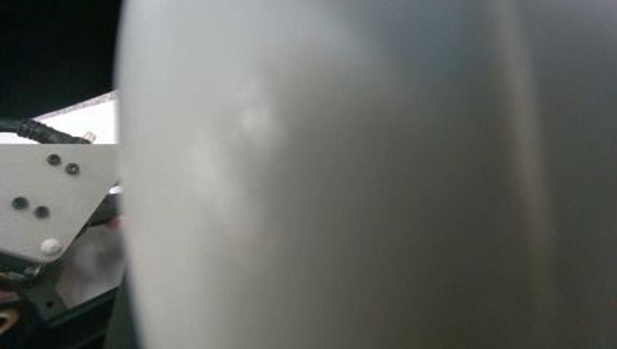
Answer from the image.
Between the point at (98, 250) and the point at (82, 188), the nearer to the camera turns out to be the point at (82, 188).
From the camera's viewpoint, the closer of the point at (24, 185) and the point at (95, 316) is the point at (24, 185).
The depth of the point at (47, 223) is 124 millimeters.
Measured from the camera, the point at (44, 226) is 122 millimeters away.
